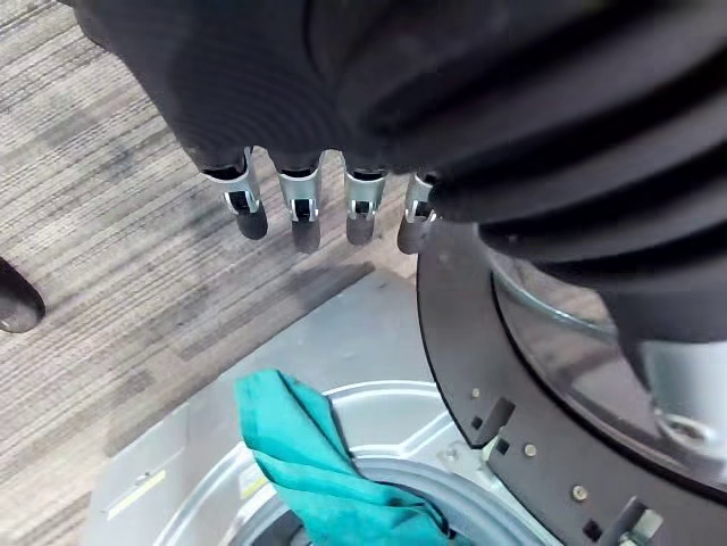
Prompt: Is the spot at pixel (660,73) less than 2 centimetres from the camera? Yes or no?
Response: no

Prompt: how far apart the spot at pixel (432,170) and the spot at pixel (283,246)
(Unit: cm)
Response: 51.2

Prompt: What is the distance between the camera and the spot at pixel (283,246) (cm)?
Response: 54.8

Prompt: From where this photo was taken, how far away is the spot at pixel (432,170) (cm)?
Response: 6.2

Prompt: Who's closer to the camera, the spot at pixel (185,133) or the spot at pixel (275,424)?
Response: spot at pixel (185,133)

